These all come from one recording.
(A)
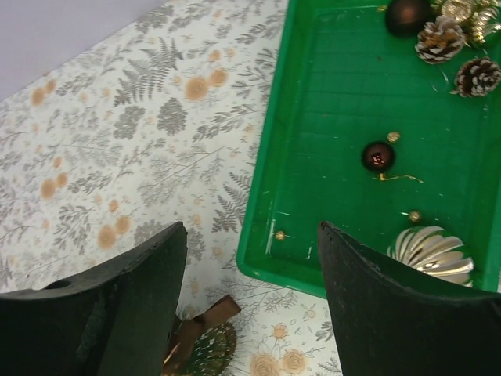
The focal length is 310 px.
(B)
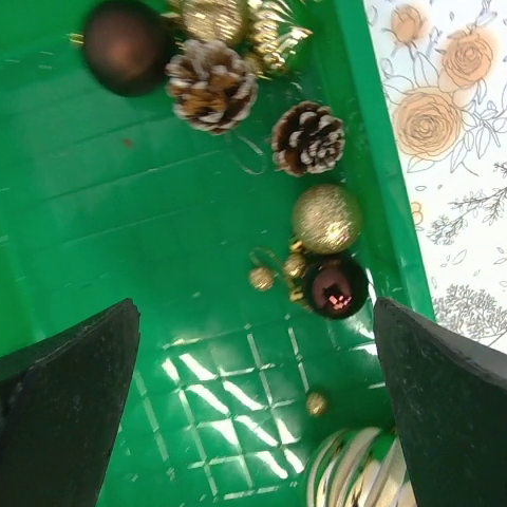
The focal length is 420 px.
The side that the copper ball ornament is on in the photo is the left.
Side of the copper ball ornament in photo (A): right.
